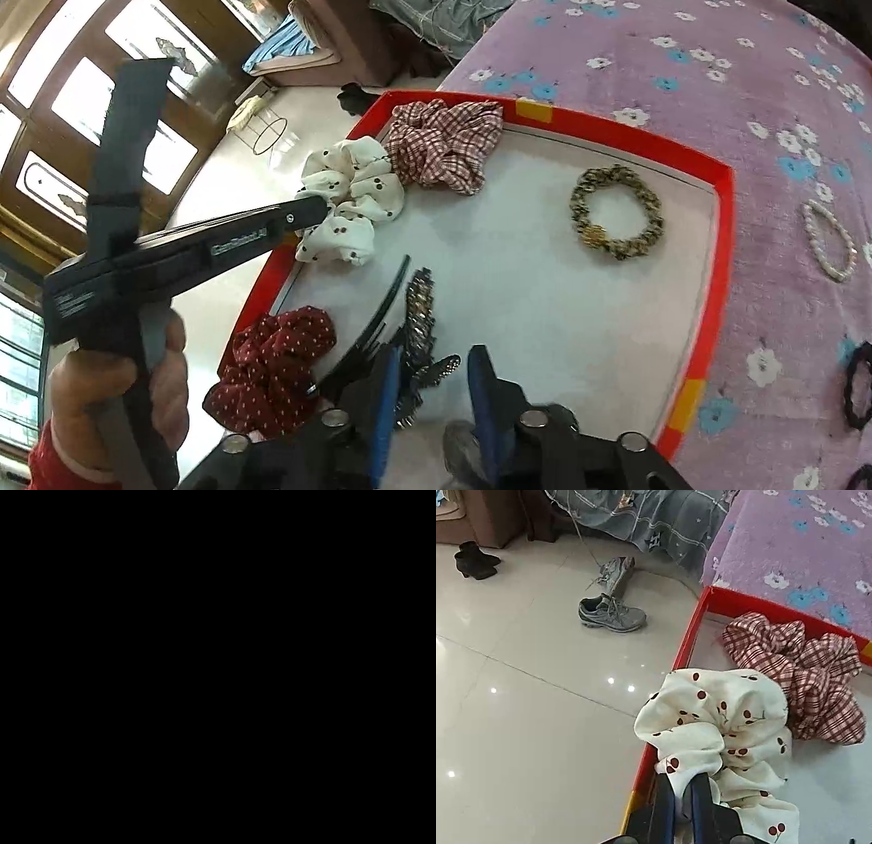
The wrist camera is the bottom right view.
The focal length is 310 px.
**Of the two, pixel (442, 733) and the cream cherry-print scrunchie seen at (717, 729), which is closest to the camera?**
The cream cherry-print scrunchie seen at (717, 729).

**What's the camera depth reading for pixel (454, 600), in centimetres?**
134cm.

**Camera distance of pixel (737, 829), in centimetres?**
8cm.

